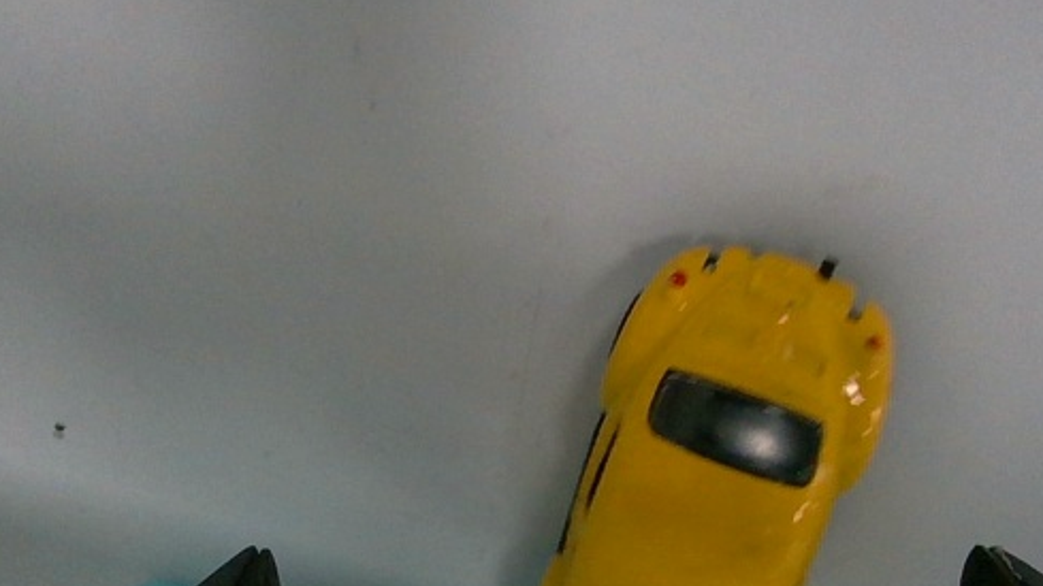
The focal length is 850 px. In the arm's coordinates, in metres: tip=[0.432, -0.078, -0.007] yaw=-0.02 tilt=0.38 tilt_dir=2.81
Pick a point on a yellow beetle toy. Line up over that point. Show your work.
Yellow beetle toy: at (713, 514)
Spot straight below the gripper: (656, 450)
Error right in the image ≈ 0.009 m
Error up in the image ≈ -0.007 m
Image right, in the arm's axes = (cos(yaw), sin(yaw)) = (cos(-0.02), sin(-0.02)) = (1.000, -0.020)
Image up, in the arm's axes = (-sin(yaw), cos(yaw)) = (0.020, 1.000)
Move = error right × image right + error up × image up = 0.009 × (1.000, -0.020) + (-0.007) × (0.020, 1.000) = (0.009, -0.007) m
New position = tip + move = (0.432, -0.078) + (0.009, -0.007) = (0.441, -0.085) m
Distance to move = √(0.009² + (-0.007)²) = 0.011 m
Lined up already (within 0.02 m)? 0.011 < 0.02, so yes
